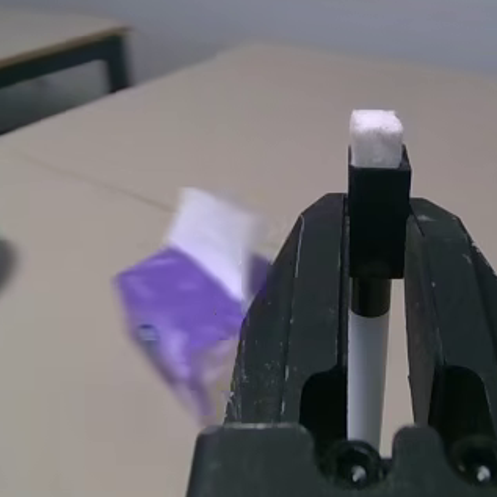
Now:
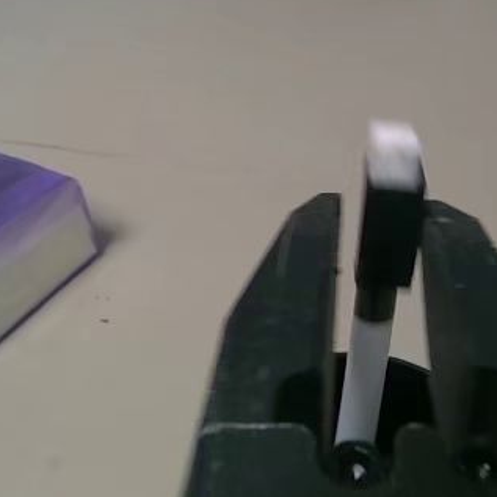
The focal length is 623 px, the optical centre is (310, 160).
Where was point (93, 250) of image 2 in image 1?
hidden
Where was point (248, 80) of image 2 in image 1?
[482, 219]
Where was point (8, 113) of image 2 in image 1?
[267, 218]
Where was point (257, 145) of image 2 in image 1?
hidden
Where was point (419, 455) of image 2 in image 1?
on the gripper
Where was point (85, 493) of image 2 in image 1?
out of view
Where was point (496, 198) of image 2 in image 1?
out of view
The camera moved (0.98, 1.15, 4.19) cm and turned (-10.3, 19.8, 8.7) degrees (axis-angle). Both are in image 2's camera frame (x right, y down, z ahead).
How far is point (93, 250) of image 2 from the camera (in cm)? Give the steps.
Same point in image 1: hidden, so can't triangulate
Estimated depth ≈ 38.9 cm
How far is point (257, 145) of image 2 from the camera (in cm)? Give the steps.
Same point in image 1: hidden, so can't triangulate
Estimated depth ≈ 49.6 cm
